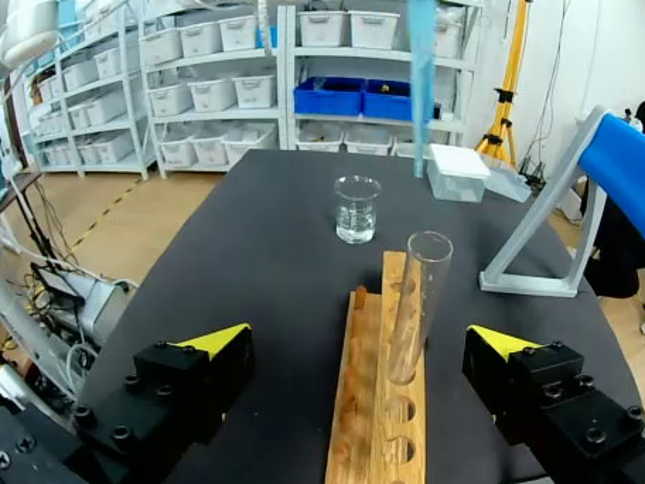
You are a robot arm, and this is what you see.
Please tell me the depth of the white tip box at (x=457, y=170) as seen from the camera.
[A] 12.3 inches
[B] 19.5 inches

[B] 19.5 inches

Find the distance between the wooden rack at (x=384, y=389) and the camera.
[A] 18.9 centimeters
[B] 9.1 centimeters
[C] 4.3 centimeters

[A] 18.9 centimeters

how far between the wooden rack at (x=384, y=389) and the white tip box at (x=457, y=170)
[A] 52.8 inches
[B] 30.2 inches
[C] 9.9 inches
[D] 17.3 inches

[D] 17.3 inches

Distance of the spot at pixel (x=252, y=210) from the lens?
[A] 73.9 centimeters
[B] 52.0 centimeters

[B] 52.0 centimeters

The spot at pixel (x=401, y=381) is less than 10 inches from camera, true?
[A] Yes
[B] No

[A] Yes

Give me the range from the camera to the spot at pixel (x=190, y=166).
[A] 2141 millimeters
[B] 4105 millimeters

[A] 2141 millimeters

